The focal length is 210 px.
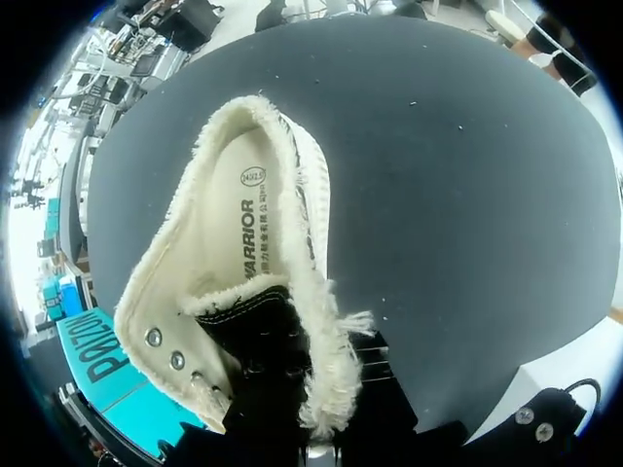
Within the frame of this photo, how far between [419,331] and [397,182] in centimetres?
10.3

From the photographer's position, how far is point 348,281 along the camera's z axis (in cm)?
13.1

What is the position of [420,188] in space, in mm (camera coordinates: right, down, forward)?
(65, -33, 116)

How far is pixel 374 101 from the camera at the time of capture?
0.117m

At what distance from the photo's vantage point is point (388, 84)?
112mm

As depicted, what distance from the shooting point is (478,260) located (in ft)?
0.362

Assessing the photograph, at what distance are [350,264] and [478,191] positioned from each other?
0.342ft

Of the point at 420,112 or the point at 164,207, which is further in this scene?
the point at 164,207

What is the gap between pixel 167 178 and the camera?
16.0 cm

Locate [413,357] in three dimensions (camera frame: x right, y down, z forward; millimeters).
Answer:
(72, 89, 125)

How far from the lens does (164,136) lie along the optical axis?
0.525 ft

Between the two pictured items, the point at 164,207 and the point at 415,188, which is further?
the point at 164,207

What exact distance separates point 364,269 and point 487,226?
0.095 m

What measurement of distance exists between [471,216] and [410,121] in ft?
0.251

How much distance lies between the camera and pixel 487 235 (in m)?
0.108

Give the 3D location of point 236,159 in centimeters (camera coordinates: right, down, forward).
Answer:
(-4.8, -4.7, 10.7)

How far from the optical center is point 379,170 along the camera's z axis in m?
0.121

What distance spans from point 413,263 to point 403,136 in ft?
0.273

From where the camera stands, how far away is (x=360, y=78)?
116mm

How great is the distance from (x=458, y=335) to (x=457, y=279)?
0.046 m
